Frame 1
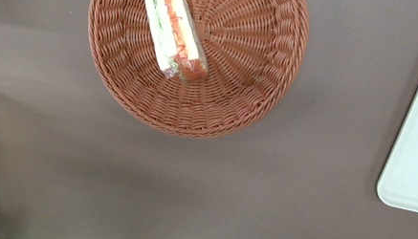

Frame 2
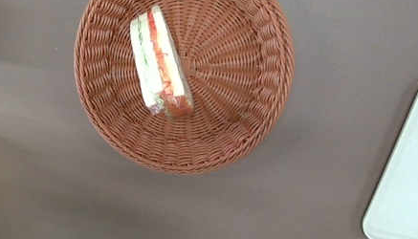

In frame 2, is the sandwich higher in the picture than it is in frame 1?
No
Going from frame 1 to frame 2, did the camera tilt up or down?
Up
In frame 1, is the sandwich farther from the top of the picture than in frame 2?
No
